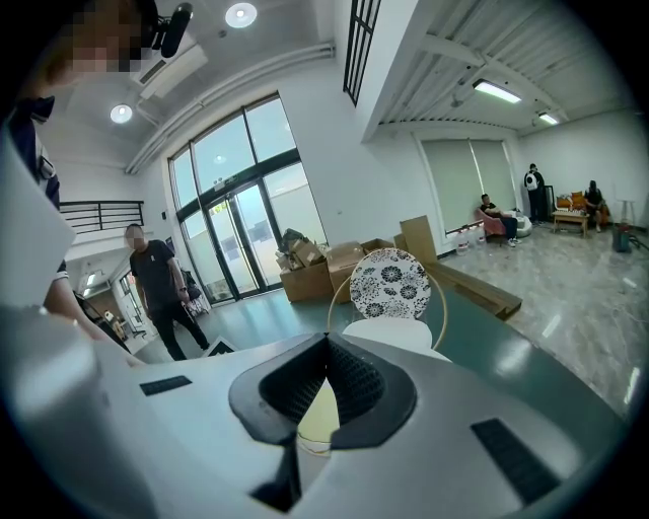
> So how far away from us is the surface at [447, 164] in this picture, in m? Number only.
2.408
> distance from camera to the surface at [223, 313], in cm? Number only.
279.5
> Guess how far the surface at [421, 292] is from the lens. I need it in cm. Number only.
62.3
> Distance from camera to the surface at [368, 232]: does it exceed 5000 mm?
No
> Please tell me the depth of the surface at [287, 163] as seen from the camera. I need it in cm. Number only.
266.8
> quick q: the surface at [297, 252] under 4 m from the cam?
Yes
